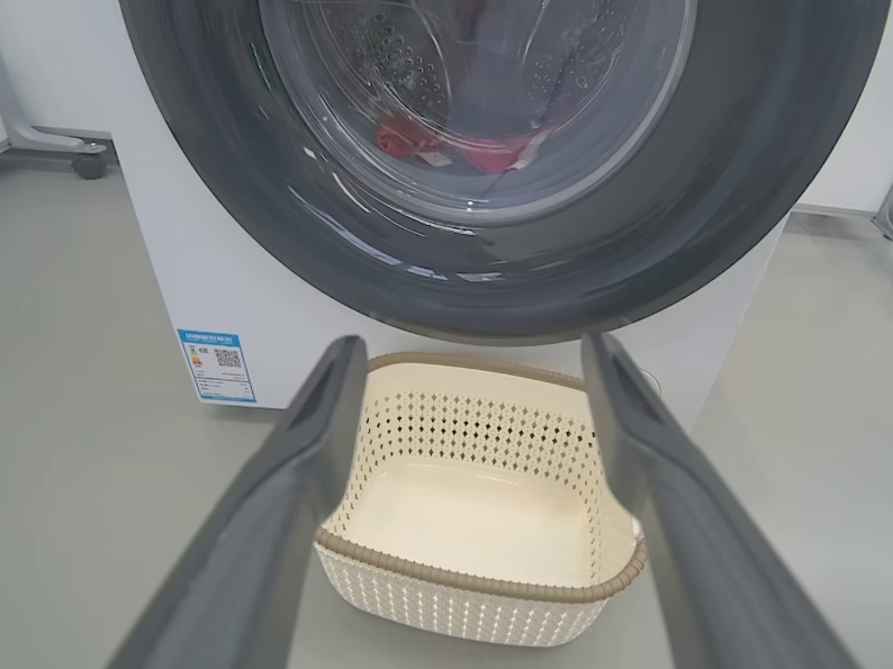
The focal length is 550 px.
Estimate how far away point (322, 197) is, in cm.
44.5
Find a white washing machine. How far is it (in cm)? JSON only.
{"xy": [477, 77], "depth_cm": 47.6}
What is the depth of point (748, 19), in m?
0.353
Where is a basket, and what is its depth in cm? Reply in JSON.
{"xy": [477, 541], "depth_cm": 55.0}
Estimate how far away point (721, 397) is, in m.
0.749
